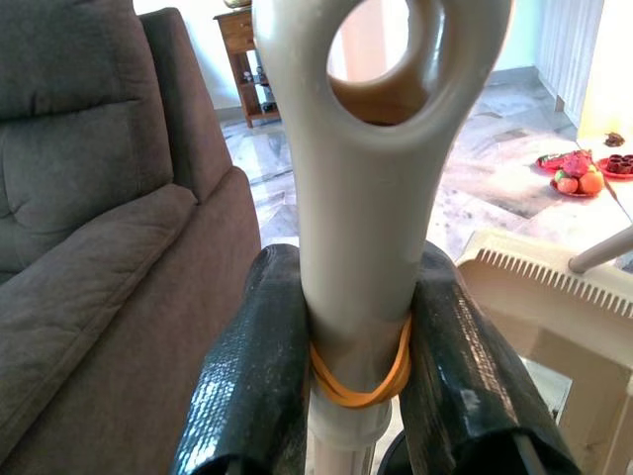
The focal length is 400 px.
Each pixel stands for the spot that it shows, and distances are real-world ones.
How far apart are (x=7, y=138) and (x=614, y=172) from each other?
1853 millimetres

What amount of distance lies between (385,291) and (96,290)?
0.649 meters

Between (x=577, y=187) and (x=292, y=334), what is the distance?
1.676 m

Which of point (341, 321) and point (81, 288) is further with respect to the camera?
point (81, 288)

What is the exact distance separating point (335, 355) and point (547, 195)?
1671 millimetres

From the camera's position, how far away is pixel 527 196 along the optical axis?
1521 millimetres

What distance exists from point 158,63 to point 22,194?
0.398 meters

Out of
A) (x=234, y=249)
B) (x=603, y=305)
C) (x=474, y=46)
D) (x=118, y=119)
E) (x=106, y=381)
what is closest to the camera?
(x=474, y=46)

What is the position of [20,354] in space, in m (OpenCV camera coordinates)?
(-0.378, 0.147, 0.505)

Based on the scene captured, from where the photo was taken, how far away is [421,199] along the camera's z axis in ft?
0.198

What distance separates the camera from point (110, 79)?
0.773 m

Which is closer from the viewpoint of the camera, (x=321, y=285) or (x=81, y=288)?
(x=321, y=285)

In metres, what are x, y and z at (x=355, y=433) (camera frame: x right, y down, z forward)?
(0.008, 0.046, 0.094)

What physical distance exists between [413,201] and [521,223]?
1511mm

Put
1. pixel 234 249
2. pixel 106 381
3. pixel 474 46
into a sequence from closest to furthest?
pixel 474 46, pixel 106 381, pixel 234 249

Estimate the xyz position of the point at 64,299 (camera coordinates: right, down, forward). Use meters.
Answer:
(-0.369, 0.088, 0.580)

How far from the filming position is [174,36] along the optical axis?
85.0 cm

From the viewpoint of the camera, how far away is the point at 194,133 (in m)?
0.889

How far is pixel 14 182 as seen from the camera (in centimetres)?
84.6

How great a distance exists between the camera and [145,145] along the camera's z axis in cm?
81.1

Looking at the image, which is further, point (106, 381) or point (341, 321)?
point (106, 381)

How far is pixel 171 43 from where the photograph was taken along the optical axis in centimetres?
84.4

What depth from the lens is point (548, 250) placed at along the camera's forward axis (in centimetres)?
48.0
